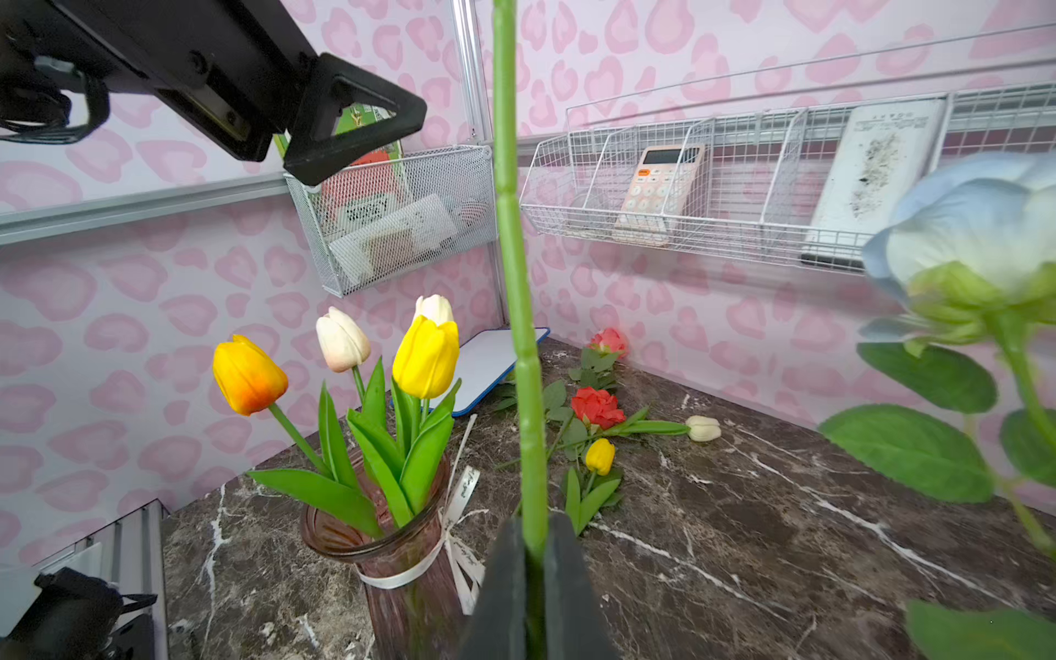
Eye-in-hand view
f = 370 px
Sweeping your gaze from the left side of the picture, which of the small yellow tulip at x=603, y=450 or the white tulip at x=342, y=340 would you notice earlier?
A: the small yellow tulip
B: the white tulip
B
Moving the white tulip at x=342, y=340 only sideways to close the gap with the small yellow tulip at x=603, y=450, does it go right or left?
A: left
B: right
B
Of the small yellow tulip at x=603, y=450 and the white tulip at x=342, y=340, is the small yellow tulip at x=603, y=450 the one that isn't nearer the camera?
A: no
B: yes
B
Which of the small yellow tulip at x=603, y=450 or the white tulip at x=342, y=340 could a straight wire from the camera reach only using the longer length?
A: the white tulip
B: the small yellow tulip
B
If y coordinates were measured upward from the bottom edge of the photo, which of the small yellow tulip at x=603, y=450 or the white tulip at x=342, y=340 would have the smaller y?
A: the small yellow tulip
B: the white tulip
A
